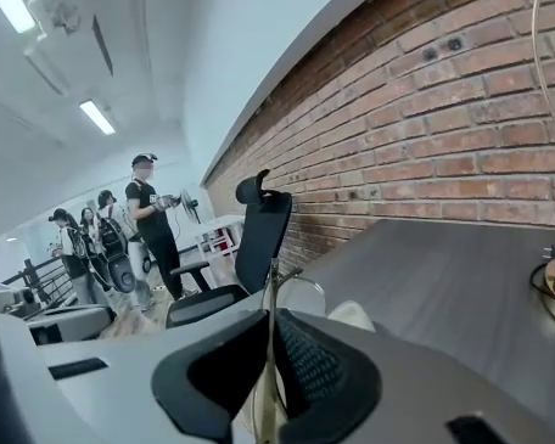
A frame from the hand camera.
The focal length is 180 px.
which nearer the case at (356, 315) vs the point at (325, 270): the case at (356, 315)
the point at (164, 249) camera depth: 181 cm
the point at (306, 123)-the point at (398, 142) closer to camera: the point at (398, 142)
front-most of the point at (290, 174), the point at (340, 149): the point at (340, 149)
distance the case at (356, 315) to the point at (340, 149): 65 cm
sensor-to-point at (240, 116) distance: 106 cm
